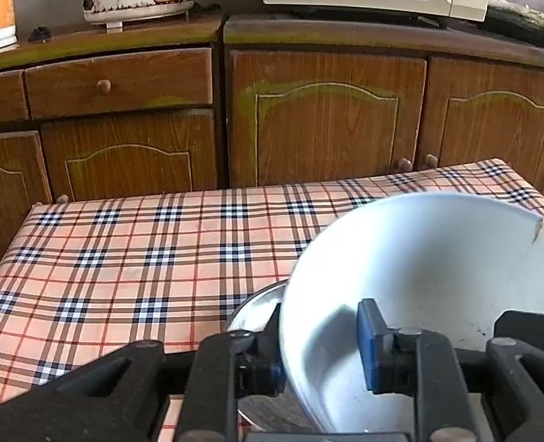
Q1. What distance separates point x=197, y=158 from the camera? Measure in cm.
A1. 81.3 centimetres

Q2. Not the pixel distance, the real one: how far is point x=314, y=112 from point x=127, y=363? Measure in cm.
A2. 73.1 centimetres

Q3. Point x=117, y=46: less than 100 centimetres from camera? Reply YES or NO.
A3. YES

